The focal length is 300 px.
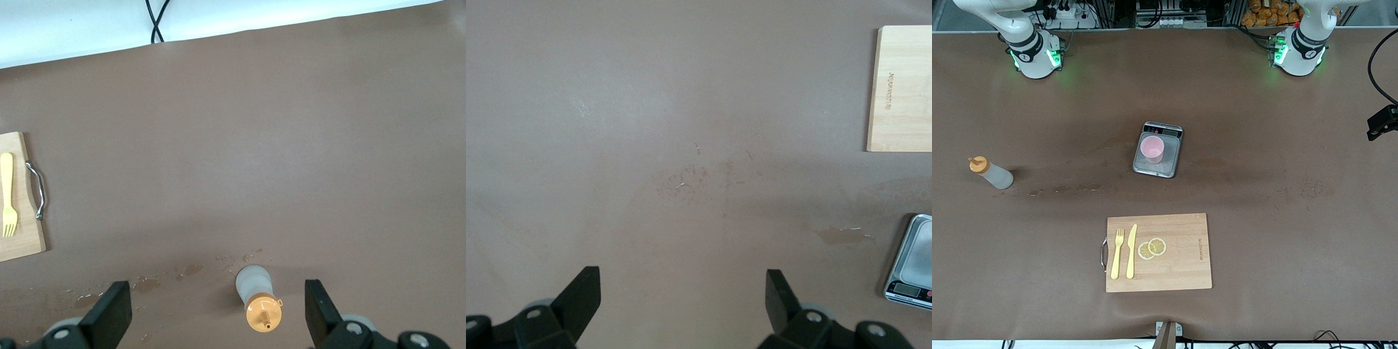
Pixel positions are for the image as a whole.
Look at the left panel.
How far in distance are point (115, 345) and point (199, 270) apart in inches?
18.88

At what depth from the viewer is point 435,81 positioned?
632mm

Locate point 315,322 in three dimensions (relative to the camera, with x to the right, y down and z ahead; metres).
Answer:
(0.037, 0.066, 0.130)

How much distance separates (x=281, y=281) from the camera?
1.960 ft

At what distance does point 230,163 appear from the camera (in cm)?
60.7

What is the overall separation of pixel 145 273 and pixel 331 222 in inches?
15.35

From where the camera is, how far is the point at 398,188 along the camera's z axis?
61.6 centimetres

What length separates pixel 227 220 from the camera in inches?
23.63

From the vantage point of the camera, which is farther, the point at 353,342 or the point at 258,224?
the point at 258,224

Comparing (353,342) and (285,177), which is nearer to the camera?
(353,342)

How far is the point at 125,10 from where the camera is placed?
0.610 meters

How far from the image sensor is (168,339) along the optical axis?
1.912 ft

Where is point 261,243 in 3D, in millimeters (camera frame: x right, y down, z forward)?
(58, 141, 600)

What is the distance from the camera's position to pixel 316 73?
624 mm

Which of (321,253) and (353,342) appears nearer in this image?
(353,342)

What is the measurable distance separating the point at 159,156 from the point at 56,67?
11.01 inches

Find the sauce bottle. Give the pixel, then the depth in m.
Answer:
(257, 295), 0.450 m

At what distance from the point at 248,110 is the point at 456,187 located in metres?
0.475
